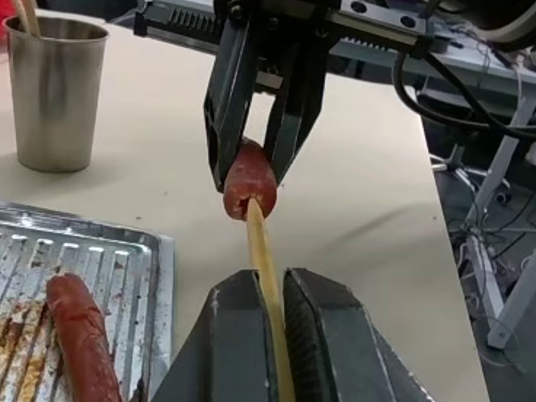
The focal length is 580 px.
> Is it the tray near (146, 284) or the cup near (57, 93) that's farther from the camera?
Between the tray near (146, 284) and the cup near (57, 93), the object deeper in the scene is the cup.
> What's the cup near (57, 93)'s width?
To fit around the cup near (57, 93), the fingers should spread 5.3 centimetres.
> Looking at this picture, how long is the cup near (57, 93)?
End to end, the cup near (57, 93) spans about 10.4 centimetres.
